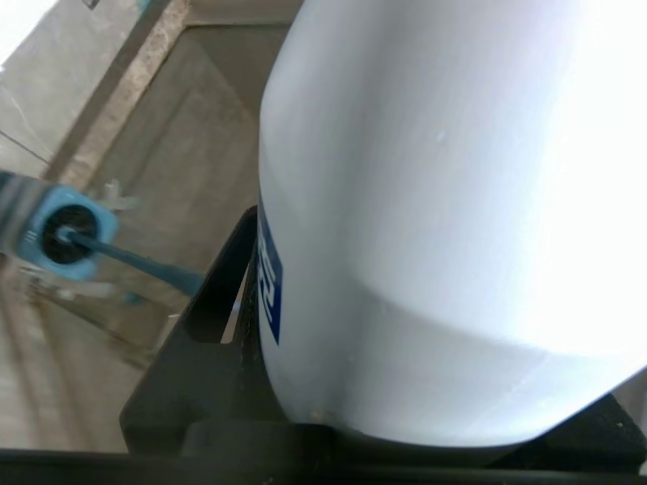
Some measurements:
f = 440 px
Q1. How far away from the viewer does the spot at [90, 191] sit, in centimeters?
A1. 68 centimeters.

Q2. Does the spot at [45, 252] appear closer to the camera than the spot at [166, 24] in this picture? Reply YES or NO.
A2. YES.

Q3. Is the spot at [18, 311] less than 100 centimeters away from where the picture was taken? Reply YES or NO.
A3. YES.

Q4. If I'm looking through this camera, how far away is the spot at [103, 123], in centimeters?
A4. 69 centimeters.

